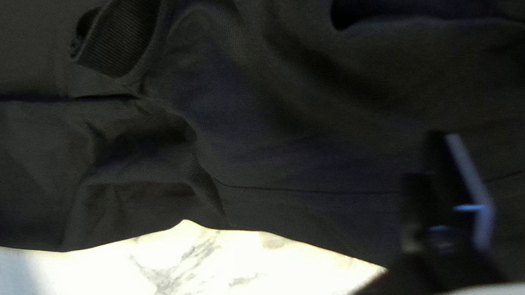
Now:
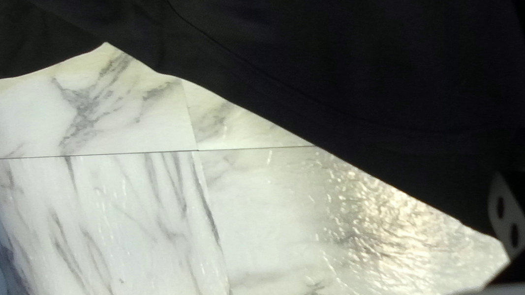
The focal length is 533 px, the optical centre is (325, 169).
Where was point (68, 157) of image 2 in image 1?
out of view
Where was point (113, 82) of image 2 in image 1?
[196, 266]
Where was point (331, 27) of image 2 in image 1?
hidden
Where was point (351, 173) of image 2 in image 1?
out of view
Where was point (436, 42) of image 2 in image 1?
out of view
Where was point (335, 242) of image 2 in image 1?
out of view
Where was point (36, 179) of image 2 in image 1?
out of view
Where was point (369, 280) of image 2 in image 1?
out of view
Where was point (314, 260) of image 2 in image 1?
out of view
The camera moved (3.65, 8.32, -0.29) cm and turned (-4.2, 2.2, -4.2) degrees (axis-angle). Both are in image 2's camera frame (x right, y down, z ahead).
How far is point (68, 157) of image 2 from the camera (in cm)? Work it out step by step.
In image 1: out of view, so can't triangulate
Depth by eye ~ 37.9 cm
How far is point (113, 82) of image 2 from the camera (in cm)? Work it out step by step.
In image 1: (196, 266)
Lens distortion: small
Without the rotation = (196, 266) rotated by (4.2, -2.2, 4.2) degrees = (170, 216)
Disparity in y = 216 - 82 = 134 px
Pixels from centre = 216 - 169 = 47 px
Depth = (focal length * move down - pixels from centre * move ahead) / disparity = (533 * 8.32 - 47 * (-0.29)) / 134 = (4434.56 - (-13.63)) / 134 = 4448.19 / 134 = 33.2 cm
